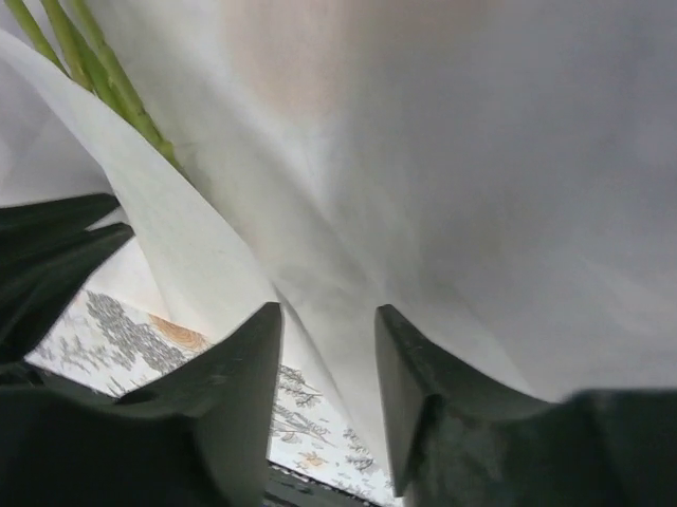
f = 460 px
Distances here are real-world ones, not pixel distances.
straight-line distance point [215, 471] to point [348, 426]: 6.4 inches.
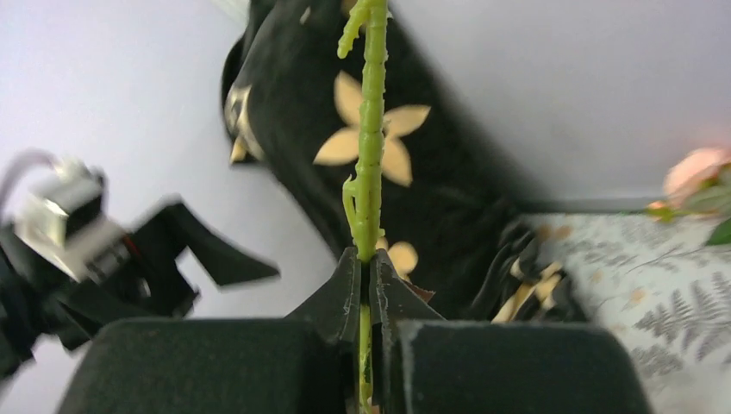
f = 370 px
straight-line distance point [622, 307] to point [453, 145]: 11.1 inches.
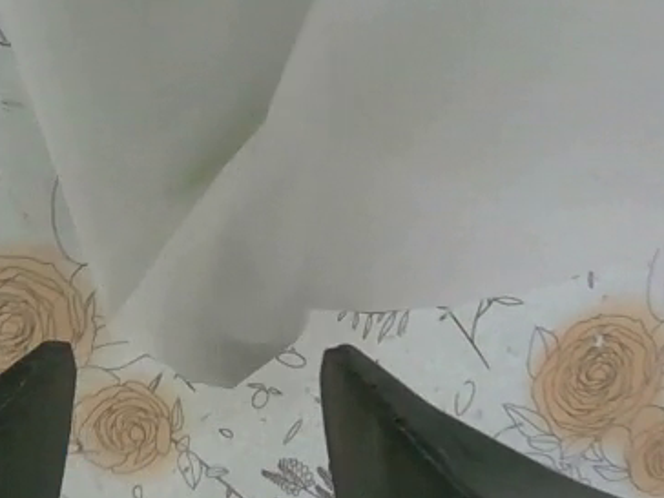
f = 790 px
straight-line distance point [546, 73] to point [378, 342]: 3.3 inches.
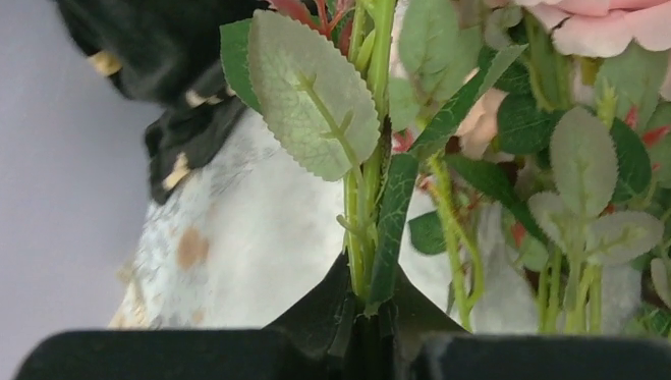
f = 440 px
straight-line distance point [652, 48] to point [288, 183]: 11.4 inches.
